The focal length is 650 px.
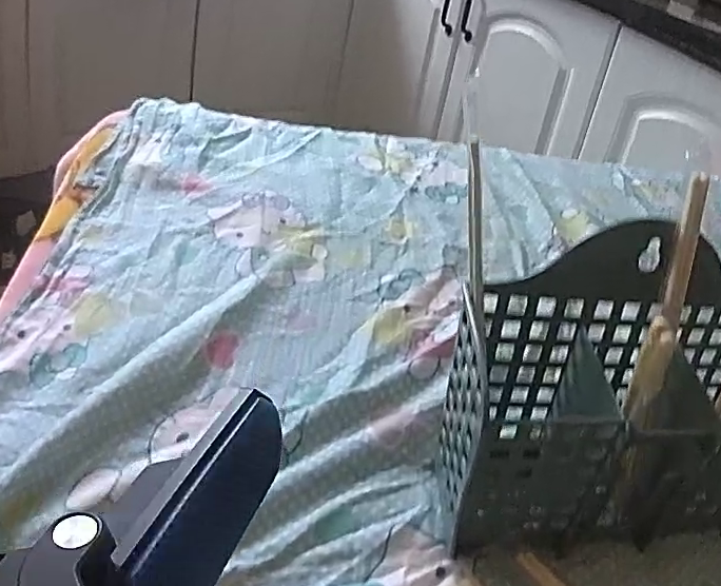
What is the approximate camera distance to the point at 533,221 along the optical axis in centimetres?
57.6

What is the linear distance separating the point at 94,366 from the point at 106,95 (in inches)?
47.53

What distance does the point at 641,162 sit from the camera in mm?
923

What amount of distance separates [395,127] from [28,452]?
132.5 centimetres

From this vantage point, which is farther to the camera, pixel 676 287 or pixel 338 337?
pixel 338 337

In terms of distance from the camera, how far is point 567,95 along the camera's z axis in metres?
1.028

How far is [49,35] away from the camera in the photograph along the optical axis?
1233mm

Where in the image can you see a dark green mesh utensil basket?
[610, 391]

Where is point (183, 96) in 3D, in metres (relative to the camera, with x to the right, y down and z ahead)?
(-0.447, -0.455, 1.497)

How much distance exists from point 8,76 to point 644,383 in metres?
1.451

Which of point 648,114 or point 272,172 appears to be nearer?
point 272,172

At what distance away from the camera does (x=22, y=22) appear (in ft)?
3.881

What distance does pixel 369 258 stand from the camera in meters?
0.503

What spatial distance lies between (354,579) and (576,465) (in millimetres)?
119

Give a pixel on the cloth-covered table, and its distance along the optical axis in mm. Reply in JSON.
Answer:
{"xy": [239, 311], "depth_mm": 432}

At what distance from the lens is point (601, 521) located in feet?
0.996

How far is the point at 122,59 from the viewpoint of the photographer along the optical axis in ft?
4.456

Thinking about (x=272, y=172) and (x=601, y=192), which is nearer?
(x=272, y=172)

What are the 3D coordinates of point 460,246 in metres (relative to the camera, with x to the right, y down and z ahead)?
(0.082, -0.039, 0.531)
